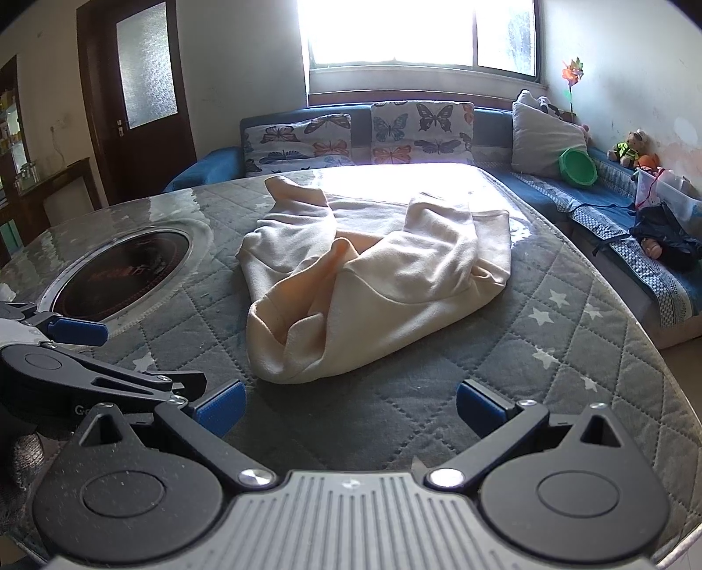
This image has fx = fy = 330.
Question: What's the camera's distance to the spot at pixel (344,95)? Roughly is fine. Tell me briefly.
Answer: 1.9 m from the camera.

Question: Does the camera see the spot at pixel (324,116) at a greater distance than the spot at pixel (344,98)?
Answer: No

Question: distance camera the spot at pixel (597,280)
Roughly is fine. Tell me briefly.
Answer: 0.3 m from the camera.

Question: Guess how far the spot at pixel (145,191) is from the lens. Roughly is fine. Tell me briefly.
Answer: 2.1 m, roughly.

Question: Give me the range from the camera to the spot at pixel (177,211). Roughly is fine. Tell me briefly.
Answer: About 0.5 m from the camera.

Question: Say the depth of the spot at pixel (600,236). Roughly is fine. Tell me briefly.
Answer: The depth is 1.1 m.

